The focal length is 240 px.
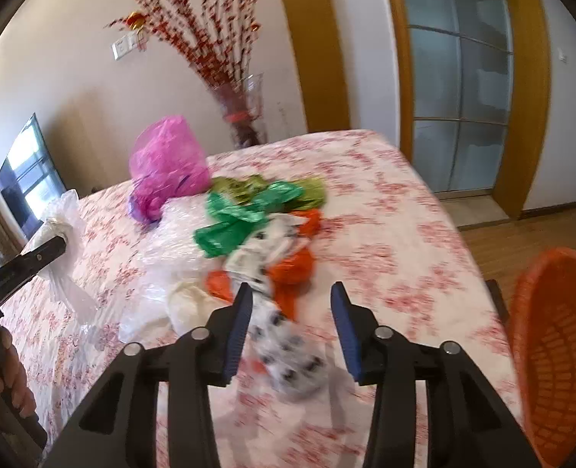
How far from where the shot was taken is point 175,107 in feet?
2.432

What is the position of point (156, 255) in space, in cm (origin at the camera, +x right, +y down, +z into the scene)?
(-13.5, 2.3, 21.5)

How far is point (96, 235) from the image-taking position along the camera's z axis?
1.082 feet

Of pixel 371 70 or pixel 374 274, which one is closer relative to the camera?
pixel 374 274

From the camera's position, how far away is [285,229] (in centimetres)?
17.9

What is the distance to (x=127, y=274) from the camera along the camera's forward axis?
0.775 feet

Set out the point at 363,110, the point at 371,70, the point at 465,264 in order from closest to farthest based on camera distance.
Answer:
the point at 465,264
the point at 371,70
the point at 363,110

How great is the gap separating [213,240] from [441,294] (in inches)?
7.28

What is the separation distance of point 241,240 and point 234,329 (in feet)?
0.326

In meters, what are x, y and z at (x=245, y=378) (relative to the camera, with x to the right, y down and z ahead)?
(-0.030, 0.099, 0.138)

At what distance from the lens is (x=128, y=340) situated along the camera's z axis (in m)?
0.168

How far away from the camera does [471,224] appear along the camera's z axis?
1.122 m

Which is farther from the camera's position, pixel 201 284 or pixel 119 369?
pixel 201 284

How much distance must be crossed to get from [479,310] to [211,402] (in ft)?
0.694

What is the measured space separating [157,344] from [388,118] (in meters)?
0.940

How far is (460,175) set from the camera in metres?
1.201

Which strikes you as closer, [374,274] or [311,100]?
[374,274]

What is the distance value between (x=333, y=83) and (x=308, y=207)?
66.3cm

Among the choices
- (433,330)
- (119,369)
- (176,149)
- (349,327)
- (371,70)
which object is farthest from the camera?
(371,70)

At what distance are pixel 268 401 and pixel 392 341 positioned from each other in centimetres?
10.0

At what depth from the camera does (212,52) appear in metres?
0.367

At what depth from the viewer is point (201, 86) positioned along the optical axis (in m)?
0.693

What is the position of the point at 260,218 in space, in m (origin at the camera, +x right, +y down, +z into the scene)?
(-0.022, -0.012, 0.186)
